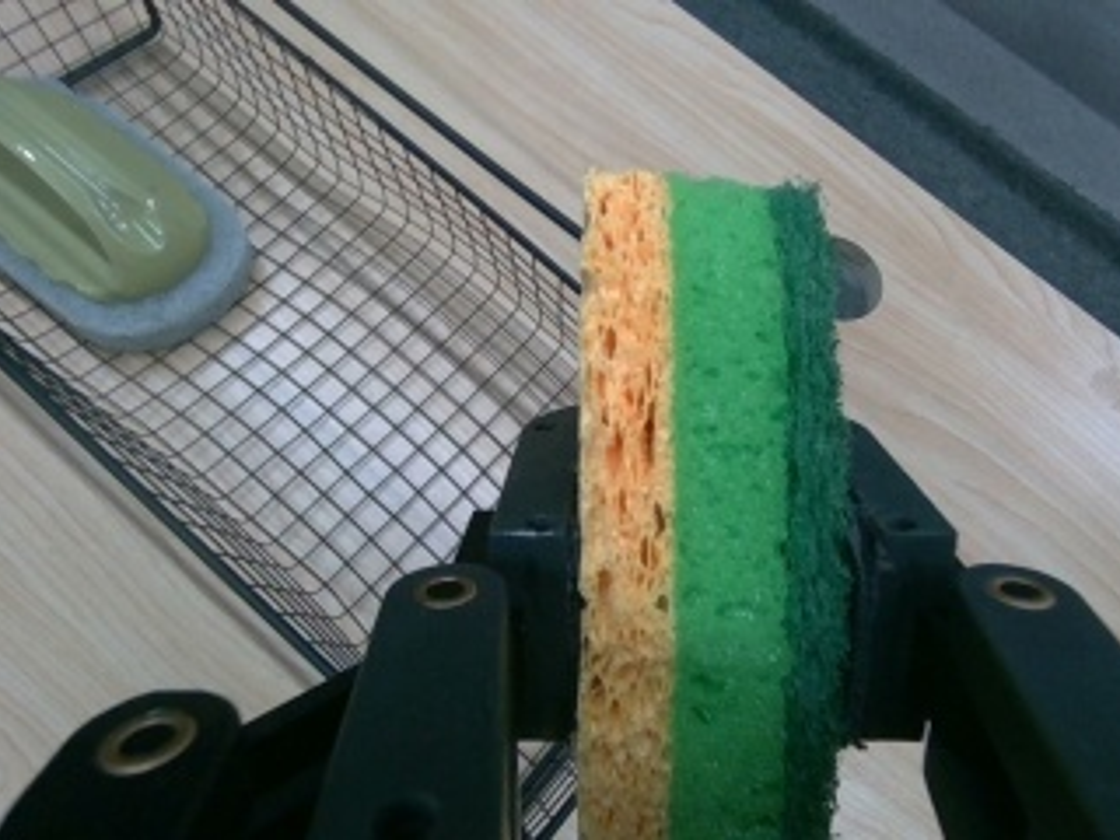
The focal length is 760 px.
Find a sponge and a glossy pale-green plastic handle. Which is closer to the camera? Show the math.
Sponge: pixel (712, 414), depth ~ 7.5 cm
Glossy pale-green plastic handle: pixel (89, 204), depth ~ 28.4 cm
Compare the depths: 7.5 < 28.4
Closer: sponge
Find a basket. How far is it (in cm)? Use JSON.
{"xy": [309, 435], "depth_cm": 31.1}
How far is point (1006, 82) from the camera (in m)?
1.320
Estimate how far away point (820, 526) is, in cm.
7.3
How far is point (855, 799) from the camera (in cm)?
29.3
